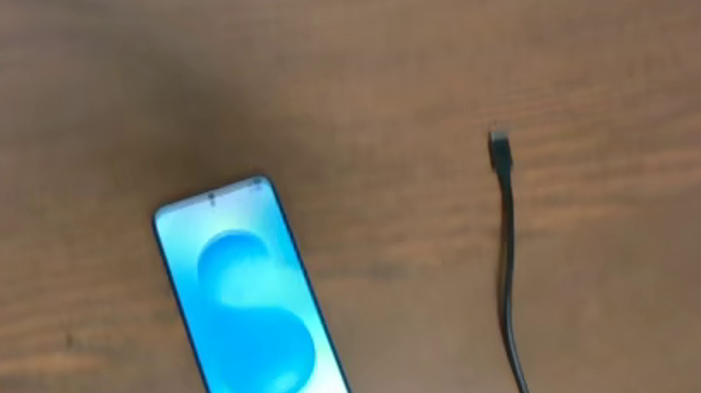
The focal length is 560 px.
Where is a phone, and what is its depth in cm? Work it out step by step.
Location: (256, 330)
Edges: (191, 344), (315, 299)
Size in pixels = √((315 - 191)² + (344 - 299)²) = 132 px
True size ≈ 7.4 cm
Depth = focal length × true size / size in pixels = 560 × 7.4 / 132 = 31.4 cm
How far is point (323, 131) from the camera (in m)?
0.354
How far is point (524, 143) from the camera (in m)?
0.364
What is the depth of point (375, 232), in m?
0.343
